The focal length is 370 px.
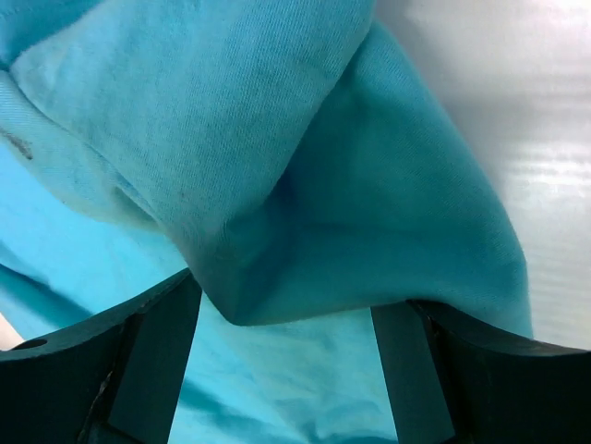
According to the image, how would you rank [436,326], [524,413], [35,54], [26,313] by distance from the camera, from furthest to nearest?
[26,313] → [35,54] → [436,326] → [524,413]

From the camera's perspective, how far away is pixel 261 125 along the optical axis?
9.9cm

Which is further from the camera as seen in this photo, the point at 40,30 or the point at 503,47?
the point at 40,30

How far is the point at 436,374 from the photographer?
0.08 meters

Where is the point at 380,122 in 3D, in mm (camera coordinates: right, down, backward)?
(25, -31, -110)

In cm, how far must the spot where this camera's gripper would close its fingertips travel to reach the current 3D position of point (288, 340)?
5.2

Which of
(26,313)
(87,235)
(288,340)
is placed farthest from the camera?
(26,313)

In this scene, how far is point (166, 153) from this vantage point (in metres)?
0.10

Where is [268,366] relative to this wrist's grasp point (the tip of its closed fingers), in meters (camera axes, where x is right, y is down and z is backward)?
(-0.010, 0.057, -0.047)

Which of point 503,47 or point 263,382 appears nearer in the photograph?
point 503,47

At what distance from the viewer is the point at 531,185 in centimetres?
11.3

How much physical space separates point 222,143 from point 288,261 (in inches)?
1.83

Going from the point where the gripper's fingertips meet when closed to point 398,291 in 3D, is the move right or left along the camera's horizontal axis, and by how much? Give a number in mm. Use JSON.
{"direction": "right", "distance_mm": 35}

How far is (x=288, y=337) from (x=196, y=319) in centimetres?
5.8

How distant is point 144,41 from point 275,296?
0.09 meters

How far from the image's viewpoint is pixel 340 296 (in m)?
0.12

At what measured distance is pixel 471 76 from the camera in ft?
0.34

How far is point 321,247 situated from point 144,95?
72 mm

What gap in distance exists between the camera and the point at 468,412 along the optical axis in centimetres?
6.5

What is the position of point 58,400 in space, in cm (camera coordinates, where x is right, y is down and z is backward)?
(-4.1, 3.0, -6.1)

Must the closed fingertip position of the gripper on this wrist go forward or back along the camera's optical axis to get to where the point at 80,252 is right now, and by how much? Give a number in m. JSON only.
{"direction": "forward", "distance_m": 0.072}

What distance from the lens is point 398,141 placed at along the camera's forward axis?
11.1 cm

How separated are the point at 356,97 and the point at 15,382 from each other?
0.10 metres

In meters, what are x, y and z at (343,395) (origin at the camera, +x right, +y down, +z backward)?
(0.025, 0.090, -0.192)

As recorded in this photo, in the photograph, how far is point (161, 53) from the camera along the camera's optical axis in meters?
0.10

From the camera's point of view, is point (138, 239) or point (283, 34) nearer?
point (283, 34)

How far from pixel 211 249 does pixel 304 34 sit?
67 mm
